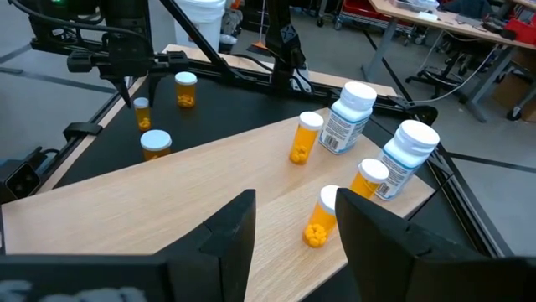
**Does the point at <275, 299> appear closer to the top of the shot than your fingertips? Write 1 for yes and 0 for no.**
0

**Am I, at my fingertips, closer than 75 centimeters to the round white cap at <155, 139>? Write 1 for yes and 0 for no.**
1

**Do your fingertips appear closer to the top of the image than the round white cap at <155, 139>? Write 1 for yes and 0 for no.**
0

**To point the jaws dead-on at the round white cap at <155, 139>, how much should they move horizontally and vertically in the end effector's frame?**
left 19.2 centimeters, down 7.6 centimeters

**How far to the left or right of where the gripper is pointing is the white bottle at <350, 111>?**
right 8.4 centimeters

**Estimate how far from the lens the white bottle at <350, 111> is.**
approximately 31.6 centimeters

